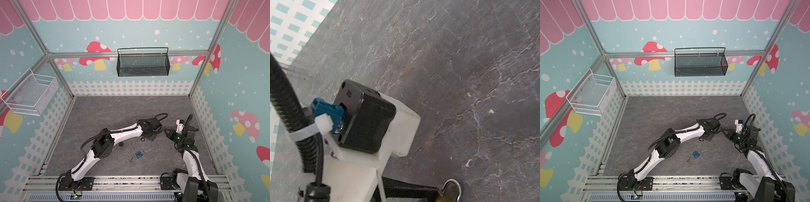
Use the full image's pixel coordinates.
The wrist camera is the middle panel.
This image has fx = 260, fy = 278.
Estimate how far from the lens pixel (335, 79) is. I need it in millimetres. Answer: 516 mm
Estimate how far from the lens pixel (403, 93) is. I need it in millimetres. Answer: 327 mm
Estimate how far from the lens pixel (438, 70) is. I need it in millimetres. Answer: 286 mm
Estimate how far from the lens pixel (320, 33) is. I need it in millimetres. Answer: 665 mm
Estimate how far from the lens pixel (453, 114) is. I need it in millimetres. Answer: 256 mm
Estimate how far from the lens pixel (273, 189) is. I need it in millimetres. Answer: 710 mm
